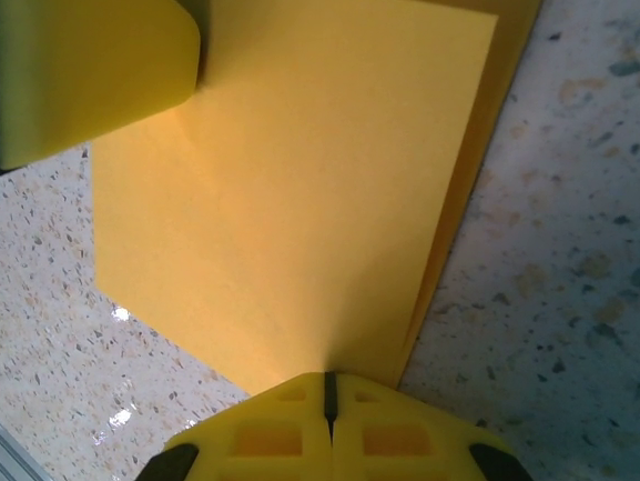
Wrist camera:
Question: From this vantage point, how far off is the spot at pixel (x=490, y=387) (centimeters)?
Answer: 7.5 cm

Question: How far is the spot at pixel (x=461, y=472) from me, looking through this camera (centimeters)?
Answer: 5.6 cm

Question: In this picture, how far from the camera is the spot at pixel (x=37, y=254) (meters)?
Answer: 0.150 m

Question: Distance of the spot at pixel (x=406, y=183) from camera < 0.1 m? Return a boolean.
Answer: true

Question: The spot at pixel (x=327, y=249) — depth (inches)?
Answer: 3.2 in

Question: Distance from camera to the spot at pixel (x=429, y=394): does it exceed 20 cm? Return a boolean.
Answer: false

